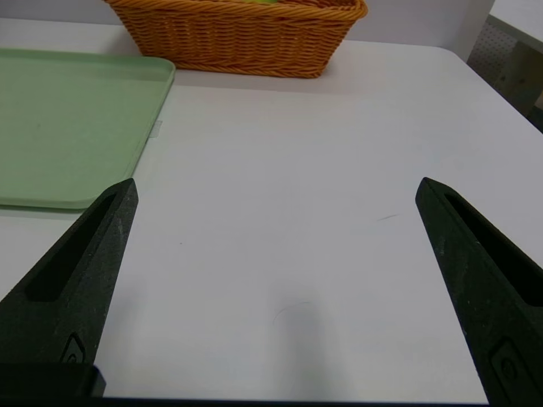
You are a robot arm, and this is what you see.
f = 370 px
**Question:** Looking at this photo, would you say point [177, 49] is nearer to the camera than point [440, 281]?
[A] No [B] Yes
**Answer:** [A]

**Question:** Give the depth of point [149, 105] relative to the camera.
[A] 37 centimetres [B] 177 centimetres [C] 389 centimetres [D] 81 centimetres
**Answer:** [A]

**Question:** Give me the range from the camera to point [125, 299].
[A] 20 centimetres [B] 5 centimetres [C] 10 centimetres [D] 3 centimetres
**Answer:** [A]

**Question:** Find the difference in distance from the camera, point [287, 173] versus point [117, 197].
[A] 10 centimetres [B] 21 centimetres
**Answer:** [B]

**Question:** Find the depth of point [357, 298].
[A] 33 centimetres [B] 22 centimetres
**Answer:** [B]

